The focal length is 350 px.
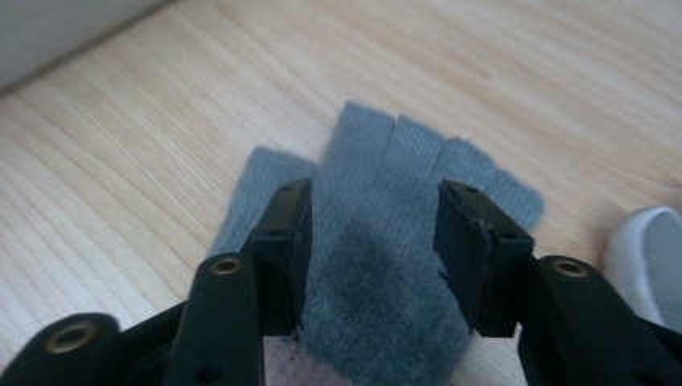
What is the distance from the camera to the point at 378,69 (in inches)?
7.00

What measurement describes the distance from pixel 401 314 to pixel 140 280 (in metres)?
0.094

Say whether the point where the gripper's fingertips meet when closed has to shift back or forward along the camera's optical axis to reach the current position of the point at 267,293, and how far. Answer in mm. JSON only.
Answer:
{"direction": "back", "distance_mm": 39}

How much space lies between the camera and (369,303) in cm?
10.4

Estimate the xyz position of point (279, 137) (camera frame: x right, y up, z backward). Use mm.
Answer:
(-27, 25, -157)

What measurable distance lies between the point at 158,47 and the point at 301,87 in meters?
0.078

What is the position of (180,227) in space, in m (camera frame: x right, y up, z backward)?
(-0.062, -0.013, -0.137)

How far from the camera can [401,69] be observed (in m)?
0.179

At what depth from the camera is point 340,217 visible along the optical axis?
0.398 ft

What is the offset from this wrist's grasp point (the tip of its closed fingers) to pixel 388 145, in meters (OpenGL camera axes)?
(0.012, 0.029, -0.036)

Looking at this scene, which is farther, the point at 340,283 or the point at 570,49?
the point at 570,49

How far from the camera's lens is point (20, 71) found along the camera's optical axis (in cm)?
15.8

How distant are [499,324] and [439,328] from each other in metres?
0.034

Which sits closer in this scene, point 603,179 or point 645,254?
point 645,254

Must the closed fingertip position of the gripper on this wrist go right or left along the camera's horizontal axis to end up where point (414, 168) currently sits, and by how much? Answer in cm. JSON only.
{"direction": "right", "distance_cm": 2.1}

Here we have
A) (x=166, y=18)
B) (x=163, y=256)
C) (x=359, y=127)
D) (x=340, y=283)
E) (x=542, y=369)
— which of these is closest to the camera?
(x=542, y=369)

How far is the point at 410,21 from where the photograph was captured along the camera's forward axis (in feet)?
0.638

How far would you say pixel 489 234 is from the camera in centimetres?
7.5

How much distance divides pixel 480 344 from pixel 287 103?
0.128m

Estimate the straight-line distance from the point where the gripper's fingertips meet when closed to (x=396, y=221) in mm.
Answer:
15

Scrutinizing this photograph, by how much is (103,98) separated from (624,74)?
0.264 metres

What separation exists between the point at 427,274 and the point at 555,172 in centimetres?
9.0

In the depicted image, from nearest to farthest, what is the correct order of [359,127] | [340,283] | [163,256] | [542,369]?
[542,369]
[340,283]
[163,256]
[359,127]

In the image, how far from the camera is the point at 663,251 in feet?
0.388

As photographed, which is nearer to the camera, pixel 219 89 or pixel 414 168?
pixel 414 168

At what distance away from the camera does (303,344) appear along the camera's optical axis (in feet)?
0.328

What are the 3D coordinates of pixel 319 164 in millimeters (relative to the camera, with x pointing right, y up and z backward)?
(-9, 12, -148)
